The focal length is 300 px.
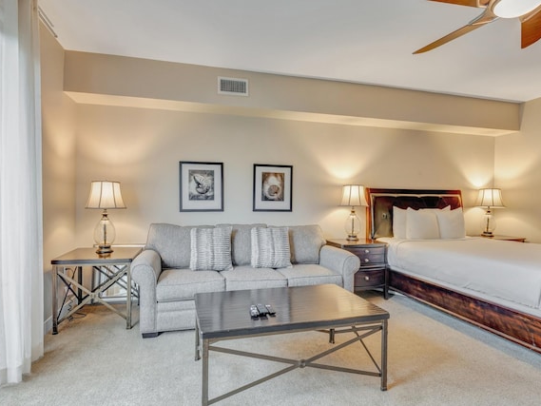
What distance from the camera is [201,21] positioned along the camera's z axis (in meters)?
2.52

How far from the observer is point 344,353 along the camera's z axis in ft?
7.86

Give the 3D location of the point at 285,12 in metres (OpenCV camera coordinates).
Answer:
(0.12, -1.52, 2.42)

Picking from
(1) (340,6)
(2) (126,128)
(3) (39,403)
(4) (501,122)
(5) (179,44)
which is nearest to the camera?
(3) (39,403)

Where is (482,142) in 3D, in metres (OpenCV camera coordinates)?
(3.41, -0.98, 5.00)

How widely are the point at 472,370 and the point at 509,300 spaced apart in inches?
29.1

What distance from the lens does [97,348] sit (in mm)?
2387

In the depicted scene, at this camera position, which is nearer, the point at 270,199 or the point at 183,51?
the point at 183,51

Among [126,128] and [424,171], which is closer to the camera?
[126,128]

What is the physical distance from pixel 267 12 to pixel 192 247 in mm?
2264

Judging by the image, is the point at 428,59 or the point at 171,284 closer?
the point at 171,284

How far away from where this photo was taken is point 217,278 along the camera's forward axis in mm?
2811

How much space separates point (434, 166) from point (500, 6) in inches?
127

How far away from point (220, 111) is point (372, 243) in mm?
2490

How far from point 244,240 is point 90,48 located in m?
2.53

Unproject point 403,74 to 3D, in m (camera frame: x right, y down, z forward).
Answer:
(1.56, -1.51, 3.62)

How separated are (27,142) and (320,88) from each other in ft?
10.0

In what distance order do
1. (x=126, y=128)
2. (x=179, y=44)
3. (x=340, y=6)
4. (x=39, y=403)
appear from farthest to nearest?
(x=126, y=128) > (x=179, y=44) > (x=340, y=6) > (x=39, y=403)

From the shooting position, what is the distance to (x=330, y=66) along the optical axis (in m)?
3.37

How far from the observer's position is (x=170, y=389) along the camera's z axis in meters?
1.90

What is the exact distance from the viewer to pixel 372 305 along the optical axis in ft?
7.01

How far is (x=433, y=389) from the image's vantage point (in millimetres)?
1995

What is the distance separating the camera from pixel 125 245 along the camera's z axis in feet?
11.5
